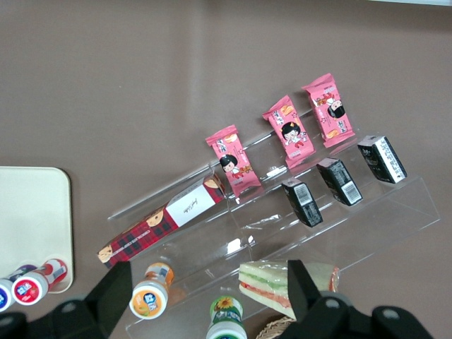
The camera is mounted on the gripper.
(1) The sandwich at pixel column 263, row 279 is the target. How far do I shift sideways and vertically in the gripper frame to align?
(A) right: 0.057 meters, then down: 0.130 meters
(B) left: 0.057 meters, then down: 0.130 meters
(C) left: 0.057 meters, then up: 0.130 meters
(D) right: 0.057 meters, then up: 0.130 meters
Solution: A
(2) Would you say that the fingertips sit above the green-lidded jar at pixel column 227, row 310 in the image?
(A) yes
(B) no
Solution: A
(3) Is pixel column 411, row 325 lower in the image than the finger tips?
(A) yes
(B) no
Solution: A
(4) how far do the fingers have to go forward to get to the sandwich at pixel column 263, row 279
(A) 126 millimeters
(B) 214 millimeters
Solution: B
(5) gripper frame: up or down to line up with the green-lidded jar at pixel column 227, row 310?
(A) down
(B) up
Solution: A
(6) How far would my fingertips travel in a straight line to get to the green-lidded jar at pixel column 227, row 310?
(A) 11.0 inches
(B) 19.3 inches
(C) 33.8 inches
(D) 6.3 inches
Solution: A
